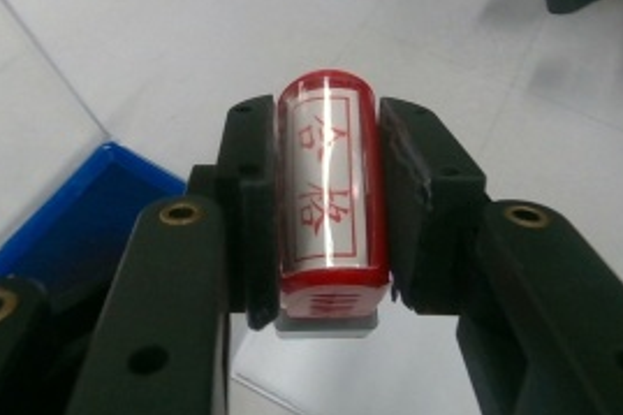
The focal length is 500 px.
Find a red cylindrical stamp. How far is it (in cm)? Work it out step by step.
Location: (327, 198)
Edges: (324, 70), (335, 318)
Apparent span = sqrt((335 - 324)^2 + (318 - 70)^2) = 248 px
True span ≈ 5.4 cm
Depth = focal length * true span / apparent span = 500 * 5.4 / 248 = 10.9 cm
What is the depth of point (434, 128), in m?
0.099
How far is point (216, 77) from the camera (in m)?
0.276
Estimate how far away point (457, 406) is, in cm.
18.8
